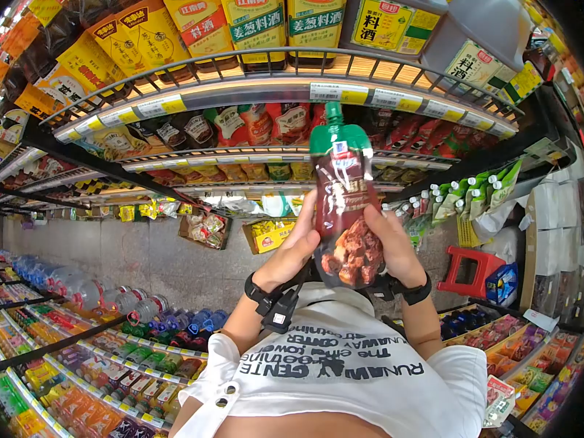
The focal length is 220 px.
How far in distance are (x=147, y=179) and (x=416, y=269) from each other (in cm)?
87.1

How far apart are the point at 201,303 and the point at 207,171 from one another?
1.03m

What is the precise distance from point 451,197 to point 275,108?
50.4 centimetres

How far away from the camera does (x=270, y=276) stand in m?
0.28

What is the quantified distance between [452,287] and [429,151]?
4.047 feet

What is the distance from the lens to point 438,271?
4.307 feet

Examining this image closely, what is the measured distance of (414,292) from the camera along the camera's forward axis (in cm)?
26.7

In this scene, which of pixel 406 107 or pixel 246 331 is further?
pixel 246 331

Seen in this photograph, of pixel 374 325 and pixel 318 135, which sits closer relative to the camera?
pixel 318 135

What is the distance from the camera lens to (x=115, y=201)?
1.05m

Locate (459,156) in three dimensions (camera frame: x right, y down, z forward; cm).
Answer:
(46.2, -16.6, 46.7)

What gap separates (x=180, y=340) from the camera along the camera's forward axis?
3.255ft

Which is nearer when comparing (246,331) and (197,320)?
(246,331)

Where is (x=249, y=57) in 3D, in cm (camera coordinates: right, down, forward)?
(-4.8, -19.7, 21.7)

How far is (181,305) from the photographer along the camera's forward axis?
135.6cm

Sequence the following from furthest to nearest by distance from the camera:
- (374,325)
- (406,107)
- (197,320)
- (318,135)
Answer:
(197,320) > (374,325) > (406,107) > (318,135)

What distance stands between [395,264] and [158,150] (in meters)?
0.61

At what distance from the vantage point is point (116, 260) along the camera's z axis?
1.32m

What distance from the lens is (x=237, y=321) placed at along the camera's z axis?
1.080 feet

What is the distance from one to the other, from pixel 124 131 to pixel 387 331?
67.2cm

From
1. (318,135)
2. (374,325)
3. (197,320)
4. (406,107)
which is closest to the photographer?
(318,135)

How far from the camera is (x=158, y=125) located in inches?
14.71

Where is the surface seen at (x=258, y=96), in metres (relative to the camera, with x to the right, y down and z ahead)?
(-0.055, -0.210, 0.341)
